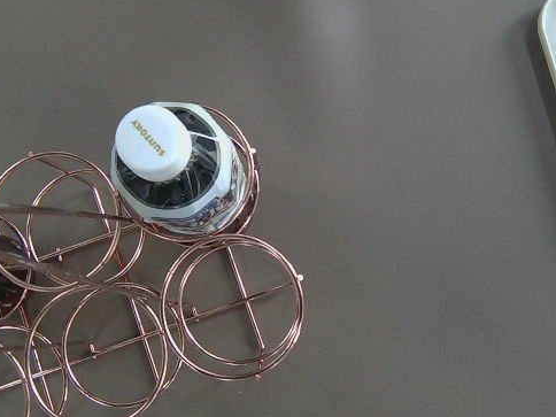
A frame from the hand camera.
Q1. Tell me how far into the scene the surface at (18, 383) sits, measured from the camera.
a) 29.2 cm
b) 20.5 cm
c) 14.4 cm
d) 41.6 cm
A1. d)

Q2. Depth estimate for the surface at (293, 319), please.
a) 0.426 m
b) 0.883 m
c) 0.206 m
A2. a)

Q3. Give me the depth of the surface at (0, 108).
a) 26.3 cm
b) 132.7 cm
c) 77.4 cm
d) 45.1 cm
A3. d)

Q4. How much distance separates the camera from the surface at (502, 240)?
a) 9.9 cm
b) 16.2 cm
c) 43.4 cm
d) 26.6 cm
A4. c)

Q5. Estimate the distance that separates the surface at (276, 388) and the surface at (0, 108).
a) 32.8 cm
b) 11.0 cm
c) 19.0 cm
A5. a)

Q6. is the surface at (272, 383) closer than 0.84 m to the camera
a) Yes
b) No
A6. a)

